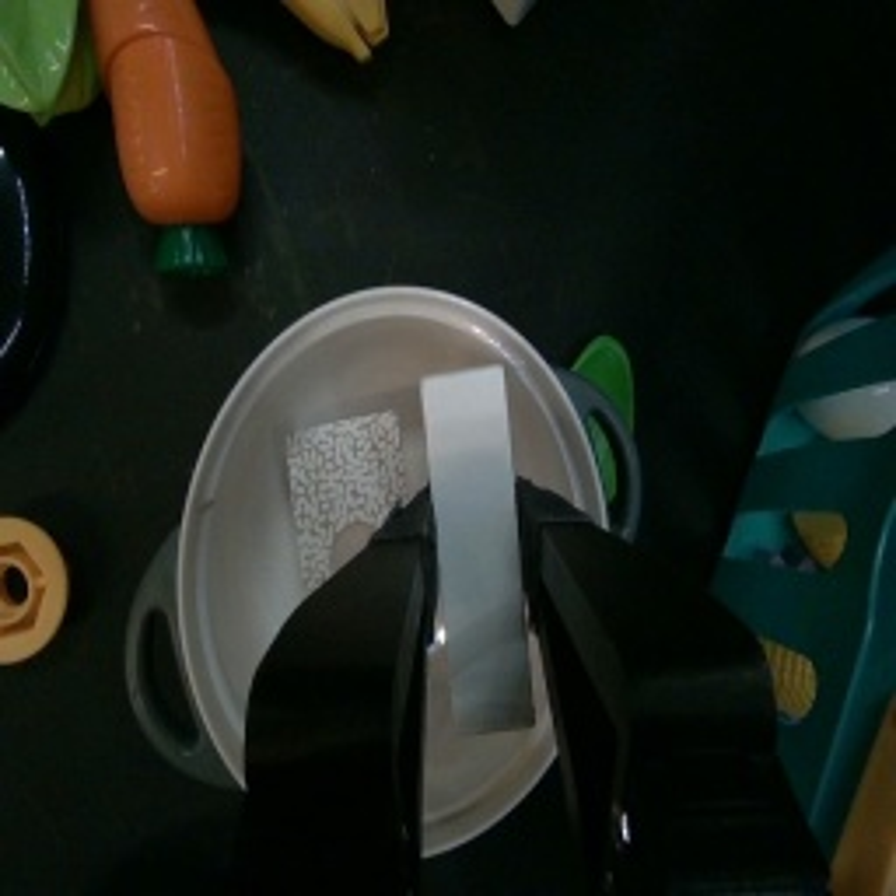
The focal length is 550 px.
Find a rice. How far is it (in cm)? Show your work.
Location: (344, 488)
Edge pixels: (290, 508), (404, 490)
Apparent size = sqrt((404 - 290)^2 + (508 - 490)^2) = 115 px
True size: about 3.4 cm
Depth = focal length * true size / apparent size = 550 * 3.4 / 115 = 16.3 cm
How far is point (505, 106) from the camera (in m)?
0.194
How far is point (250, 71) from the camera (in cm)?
18.0
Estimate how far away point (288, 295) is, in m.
0.180
